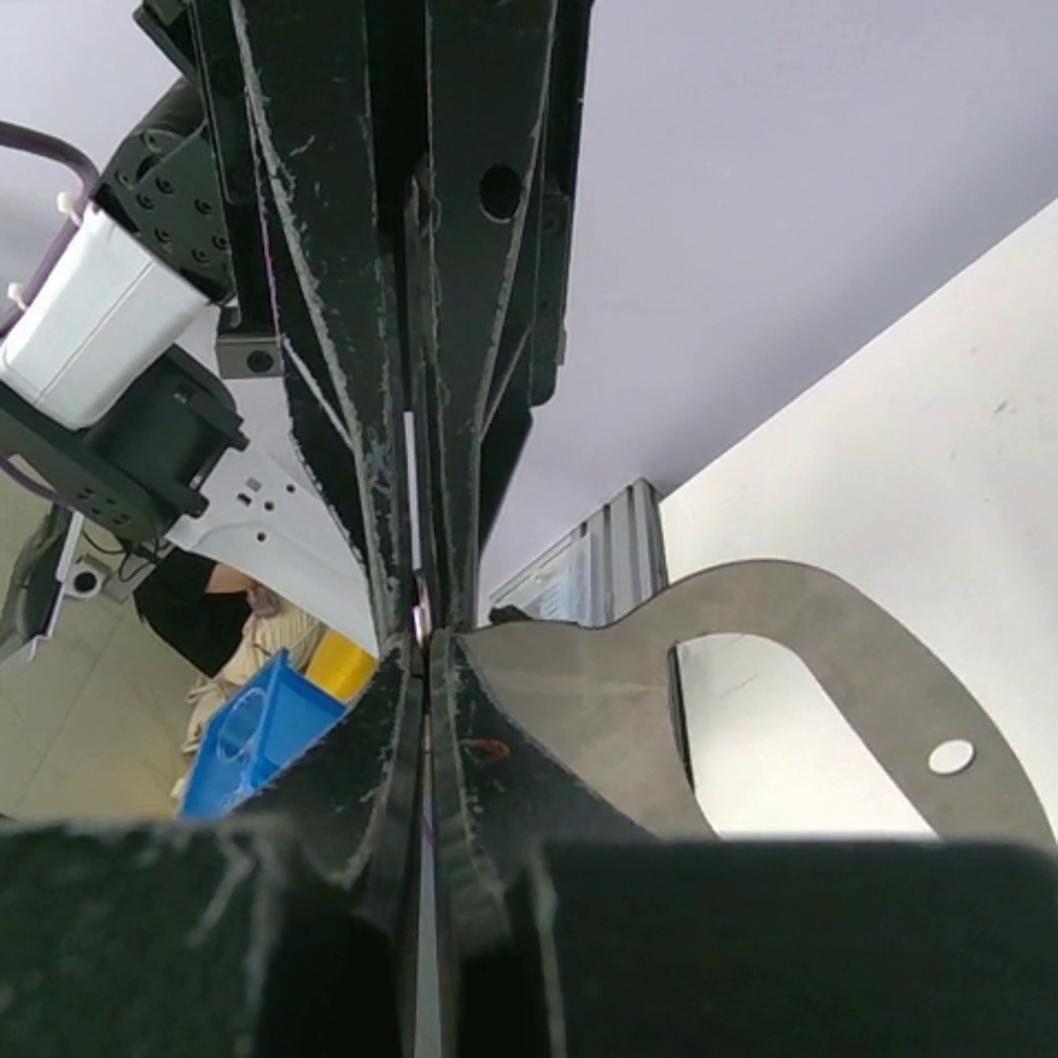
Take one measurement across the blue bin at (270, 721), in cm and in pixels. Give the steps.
True size ≈ 19.3 cm
Edge pixels: (179, 807), (309, 684)
Apparent size = sqrt((309 - 179)^2 + (807 - 684)^2) = 179 px
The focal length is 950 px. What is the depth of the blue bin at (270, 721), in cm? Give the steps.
Depth = focal length * true size / apparent size = 950 * 19.3 / 179 = 102.4 cm
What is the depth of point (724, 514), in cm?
72.7
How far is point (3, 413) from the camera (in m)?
0.463
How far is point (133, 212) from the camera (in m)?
0.324
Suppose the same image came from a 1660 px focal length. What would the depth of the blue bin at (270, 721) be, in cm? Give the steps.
Depth = focal length * true size / apparent size = 1660 * 19.3 / 179 = 179.0 cm
